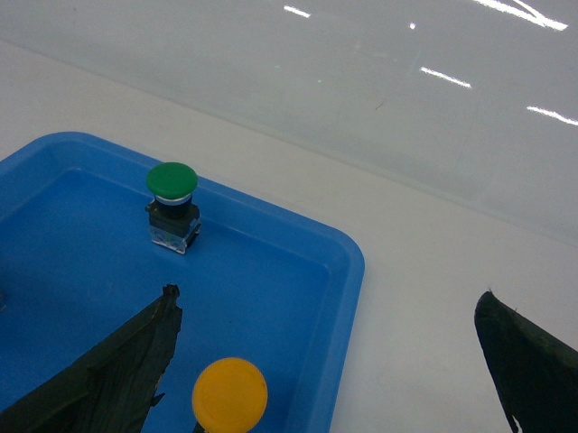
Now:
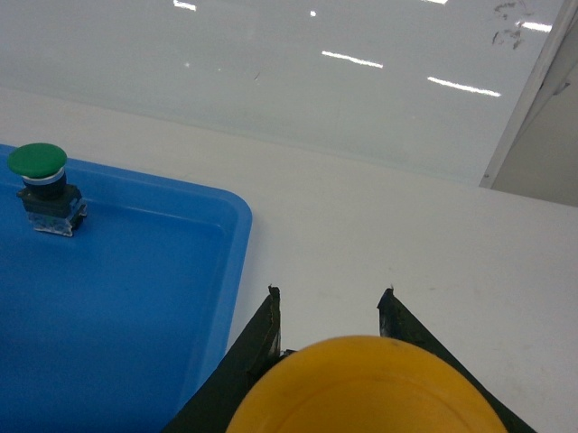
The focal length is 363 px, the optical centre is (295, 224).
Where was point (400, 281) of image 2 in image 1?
hidden
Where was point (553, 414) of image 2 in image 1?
out of view
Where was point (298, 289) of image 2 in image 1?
[402, 353]
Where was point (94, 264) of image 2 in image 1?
[201, 288]
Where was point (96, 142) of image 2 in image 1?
[211, 155]
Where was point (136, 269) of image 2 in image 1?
[241, 300]
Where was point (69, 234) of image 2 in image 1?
[182, 251]
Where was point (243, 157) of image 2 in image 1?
[351, 188]
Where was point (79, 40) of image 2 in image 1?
[211, 52]
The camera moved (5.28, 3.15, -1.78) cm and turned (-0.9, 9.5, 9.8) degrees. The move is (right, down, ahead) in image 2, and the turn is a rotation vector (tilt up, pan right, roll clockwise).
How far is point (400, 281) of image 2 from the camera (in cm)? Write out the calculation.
In image 1: hidden, so can't triangulate
Estimated depth ≈ 37.4 cm
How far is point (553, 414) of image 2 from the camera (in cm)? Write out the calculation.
In image 1: out of view, so can't triangulate
Estimated depth ≈ 30.5 cm
